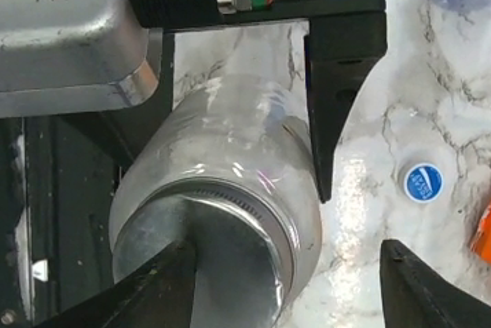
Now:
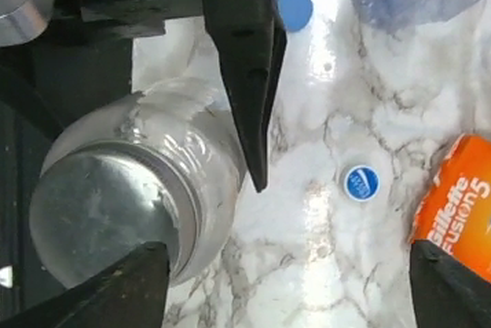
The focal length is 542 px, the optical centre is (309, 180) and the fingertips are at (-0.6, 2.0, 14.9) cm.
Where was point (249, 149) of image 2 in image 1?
[321, 164]
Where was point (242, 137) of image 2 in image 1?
[316, 152]
